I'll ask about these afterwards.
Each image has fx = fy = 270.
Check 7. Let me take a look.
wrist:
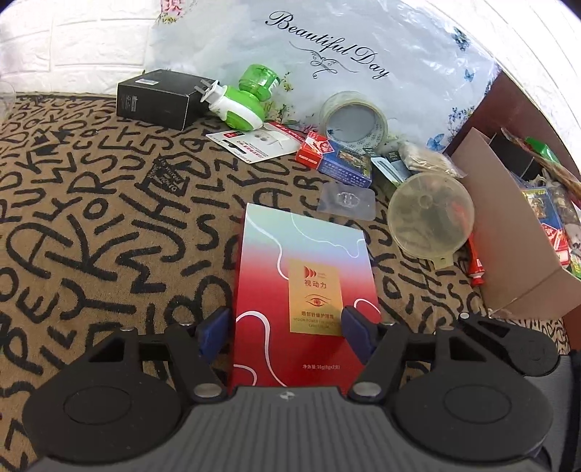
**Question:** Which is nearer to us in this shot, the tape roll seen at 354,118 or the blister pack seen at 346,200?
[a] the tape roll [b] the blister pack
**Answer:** b

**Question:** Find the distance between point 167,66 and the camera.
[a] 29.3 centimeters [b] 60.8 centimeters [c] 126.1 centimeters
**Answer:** a

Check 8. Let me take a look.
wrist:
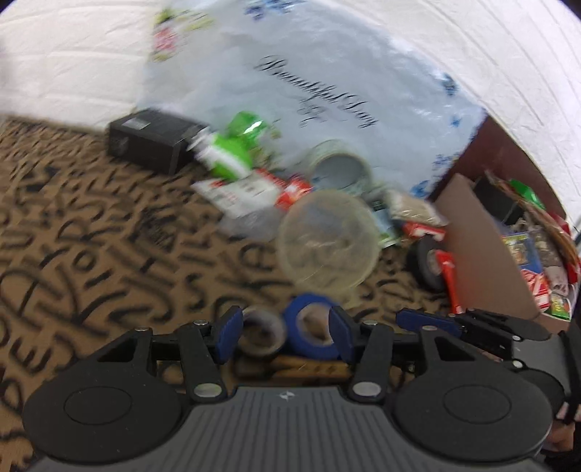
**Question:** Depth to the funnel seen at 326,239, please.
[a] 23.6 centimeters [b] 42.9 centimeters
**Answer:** a

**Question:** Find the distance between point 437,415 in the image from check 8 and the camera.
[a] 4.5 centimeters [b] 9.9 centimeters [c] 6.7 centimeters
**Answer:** a

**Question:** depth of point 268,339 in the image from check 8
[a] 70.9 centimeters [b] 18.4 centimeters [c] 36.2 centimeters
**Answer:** b

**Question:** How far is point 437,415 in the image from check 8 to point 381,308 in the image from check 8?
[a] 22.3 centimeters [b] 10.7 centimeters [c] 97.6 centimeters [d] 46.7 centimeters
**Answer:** a

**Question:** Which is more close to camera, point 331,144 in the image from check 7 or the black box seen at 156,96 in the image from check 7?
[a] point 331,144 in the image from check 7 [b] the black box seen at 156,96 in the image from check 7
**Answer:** b

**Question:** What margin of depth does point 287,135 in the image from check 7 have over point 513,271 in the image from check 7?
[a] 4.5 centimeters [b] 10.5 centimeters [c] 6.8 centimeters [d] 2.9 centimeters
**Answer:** b

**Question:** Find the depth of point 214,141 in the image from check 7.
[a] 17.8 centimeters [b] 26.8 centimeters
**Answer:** b

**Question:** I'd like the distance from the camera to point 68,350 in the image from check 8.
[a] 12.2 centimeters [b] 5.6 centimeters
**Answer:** a

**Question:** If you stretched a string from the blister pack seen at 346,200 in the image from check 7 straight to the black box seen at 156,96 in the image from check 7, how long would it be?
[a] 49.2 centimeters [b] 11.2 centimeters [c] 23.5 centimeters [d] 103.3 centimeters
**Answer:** c

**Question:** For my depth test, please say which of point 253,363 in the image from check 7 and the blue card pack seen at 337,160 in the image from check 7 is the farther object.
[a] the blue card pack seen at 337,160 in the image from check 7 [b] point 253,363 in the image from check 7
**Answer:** a

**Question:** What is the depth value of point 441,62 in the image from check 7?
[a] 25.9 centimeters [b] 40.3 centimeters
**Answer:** a

